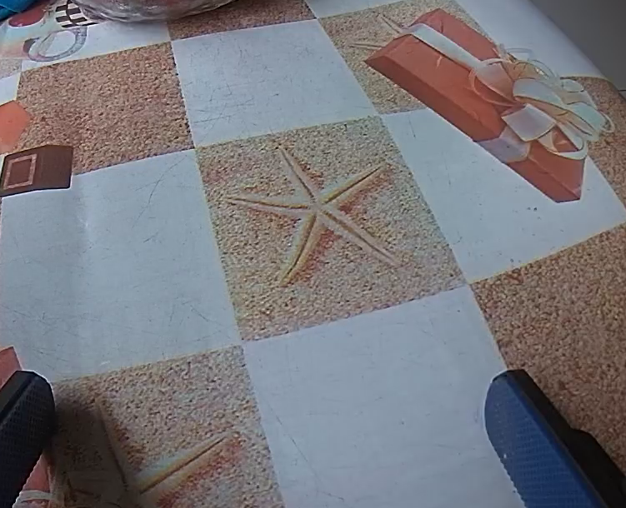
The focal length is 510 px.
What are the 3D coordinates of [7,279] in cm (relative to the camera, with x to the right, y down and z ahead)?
(-8.4, 0.8, 12.4)

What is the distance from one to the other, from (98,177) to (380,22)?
131mm

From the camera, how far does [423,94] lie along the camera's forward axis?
173 millimetres

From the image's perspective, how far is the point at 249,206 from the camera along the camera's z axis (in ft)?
0.470

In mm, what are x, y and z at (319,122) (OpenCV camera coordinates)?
(2, -43, 163)

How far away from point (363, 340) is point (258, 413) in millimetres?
31

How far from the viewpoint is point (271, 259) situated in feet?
0.440

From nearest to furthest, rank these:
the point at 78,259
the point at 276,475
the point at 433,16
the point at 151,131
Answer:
1. the point at 276,475
2. the point at 78,259
3. the point at 151,131
4. the point at 433,16

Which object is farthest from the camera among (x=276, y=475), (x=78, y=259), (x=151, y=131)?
(x=151, y=131)

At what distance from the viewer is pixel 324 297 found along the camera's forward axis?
5.07 inches

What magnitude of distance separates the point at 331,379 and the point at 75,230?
8.2 cm

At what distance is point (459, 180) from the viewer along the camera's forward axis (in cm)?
15.2

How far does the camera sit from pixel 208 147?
154mm

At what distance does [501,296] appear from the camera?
131 mm

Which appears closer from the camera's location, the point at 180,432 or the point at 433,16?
the point at 180,432

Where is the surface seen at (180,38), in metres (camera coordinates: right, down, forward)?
(-0.052, -0.087, 0.188)

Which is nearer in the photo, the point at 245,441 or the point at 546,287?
the point at 245,441

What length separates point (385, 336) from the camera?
4.88 inches

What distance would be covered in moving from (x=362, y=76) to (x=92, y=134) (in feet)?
0.319

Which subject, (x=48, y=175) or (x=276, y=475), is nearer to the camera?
(x=276, y=475)

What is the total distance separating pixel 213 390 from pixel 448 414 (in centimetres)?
5.5

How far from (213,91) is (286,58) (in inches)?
1.28

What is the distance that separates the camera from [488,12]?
202 millimetres
